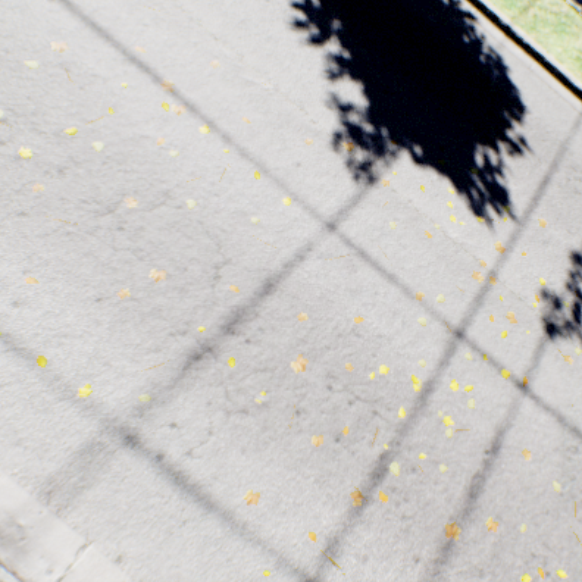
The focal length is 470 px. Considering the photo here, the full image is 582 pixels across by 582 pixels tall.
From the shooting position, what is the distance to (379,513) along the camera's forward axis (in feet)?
13.0

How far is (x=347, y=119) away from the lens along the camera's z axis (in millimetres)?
5605

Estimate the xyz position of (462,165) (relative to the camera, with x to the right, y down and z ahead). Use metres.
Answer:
(2.25, -1.64, 5.86)

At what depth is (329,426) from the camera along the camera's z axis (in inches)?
163

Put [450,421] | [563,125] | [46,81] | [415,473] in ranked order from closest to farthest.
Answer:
[415,473], [450,421], [46,81], [563,125]

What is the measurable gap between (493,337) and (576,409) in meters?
1.25

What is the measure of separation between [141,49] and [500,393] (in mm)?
5238

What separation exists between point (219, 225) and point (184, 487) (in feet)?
7.53

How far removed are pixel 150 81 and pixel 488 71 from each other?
16.2ft

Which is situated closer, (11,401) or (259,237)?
(11,401)

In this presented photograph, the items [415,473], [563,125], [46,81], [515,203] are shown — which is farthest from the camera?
[563,125]

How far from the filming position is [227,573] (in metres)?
3.55

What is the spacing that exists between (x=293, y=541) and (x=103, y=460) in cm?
154

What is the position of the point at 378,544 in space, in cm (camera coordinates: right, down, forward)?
(74, 209, 386)

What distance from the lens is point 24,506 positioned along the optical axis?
11.3ft

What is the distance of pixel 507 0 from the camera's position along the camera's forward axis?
7563 millimetres

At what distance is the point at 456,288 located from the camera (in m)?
5.08

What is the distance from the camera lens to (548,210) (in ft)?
19.7

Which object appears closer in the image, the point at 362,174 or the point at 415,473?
the point at 415,473

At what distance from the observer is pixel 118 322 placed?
4.05m

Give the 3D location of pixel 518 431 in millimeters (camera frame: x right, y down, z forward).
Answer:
(2344, 1444, 4593)

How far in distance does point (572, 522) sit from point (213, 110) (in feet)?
18.3

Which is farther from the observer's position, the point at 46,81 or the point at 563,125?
the point at 563,125
